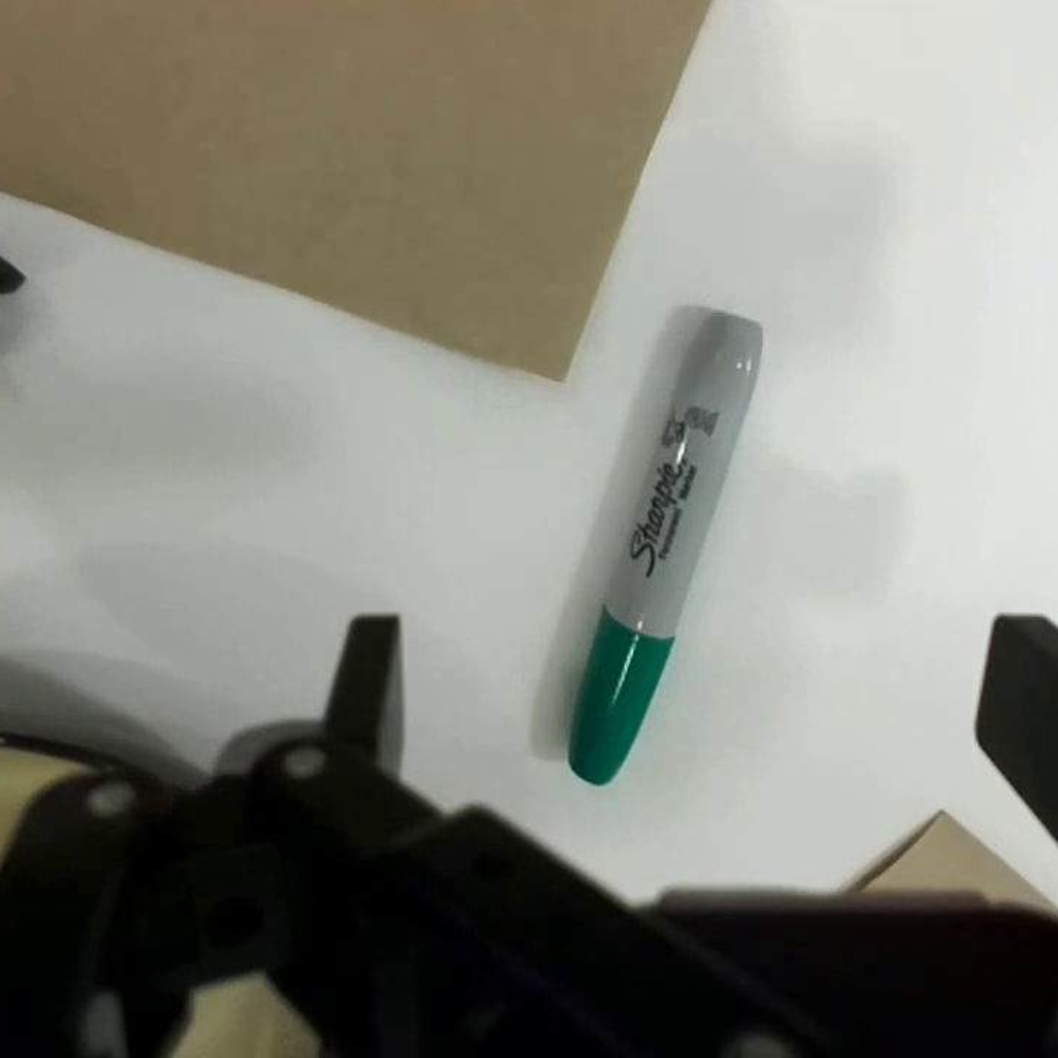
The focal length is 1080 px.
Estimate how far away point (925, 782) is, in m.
0.328
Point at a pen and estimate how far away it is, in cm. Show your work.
Position in the image: (716, 384)
Opposite edges: (586, 779), (733, 316)
Size in pixels = √((733 - 586)² + (779 - 316)²) = 486 px
True size ≈ 13.1 cm
Depth = focal length × true size / size in pixels = 1080 × 13.1 / 486 = 29.1 cm
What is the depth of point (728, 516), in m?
0.295
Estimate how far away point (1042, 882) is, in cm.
34.2
